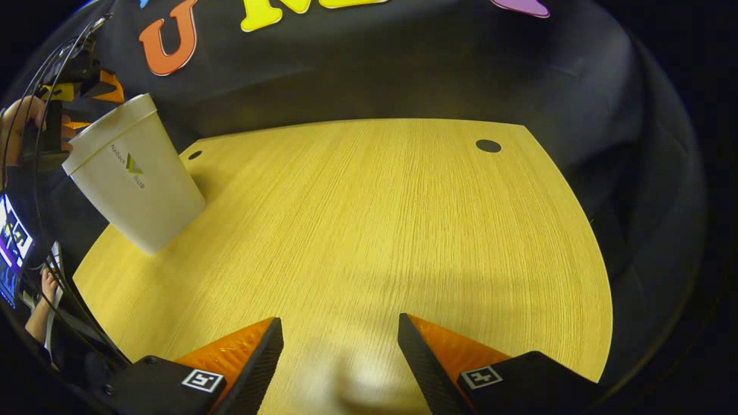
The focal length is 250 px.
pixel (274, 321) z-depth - 12.9 cm.
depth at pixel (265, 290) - 26.0 cm.
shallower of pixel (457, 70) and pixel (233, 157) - Pixel (457, 70).
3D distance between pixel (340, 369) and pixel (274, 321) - 11.5 cm.
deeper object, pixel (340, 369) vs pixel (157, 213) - Pixel (157, 213).
